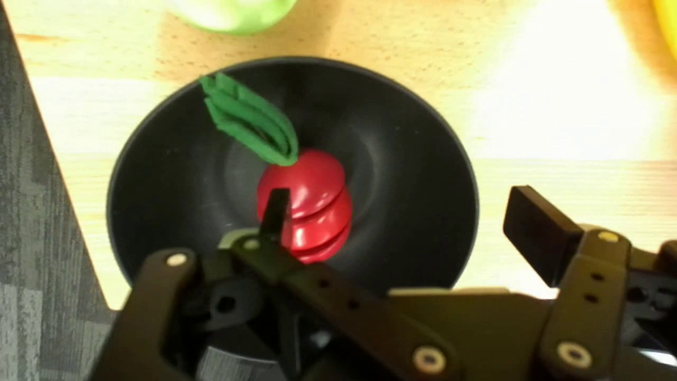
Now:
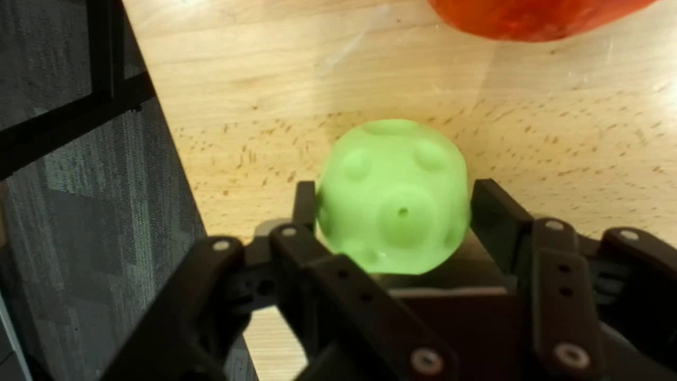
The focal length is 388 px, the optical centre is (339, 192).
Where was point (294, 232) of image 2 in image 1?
on the gripper
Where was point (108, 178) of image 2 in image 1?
out of view
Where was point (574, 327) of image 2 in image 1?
on the gripper
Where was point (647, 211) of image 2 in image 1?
[473, 49]
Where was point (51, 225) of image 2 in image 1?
out of view
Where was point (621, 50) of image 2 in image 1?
out of view
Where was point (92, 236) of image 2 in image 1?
out of view
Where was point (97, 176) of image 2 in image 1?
out of view
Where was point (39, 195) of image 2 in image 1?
out of view
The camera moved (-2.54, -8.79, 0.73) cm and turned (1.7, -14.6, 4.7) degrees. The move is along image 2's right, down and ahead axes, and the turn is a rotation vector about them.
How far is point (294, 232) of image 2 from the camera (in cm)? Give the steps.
In image 1: it moves with the camera, so can't triangulate
Depth ≈ 11.4 cm
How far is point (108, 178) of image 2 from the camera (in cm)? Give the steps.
In image 1: out of view, so can't triangulate
Depth ≈ 111.6 cm
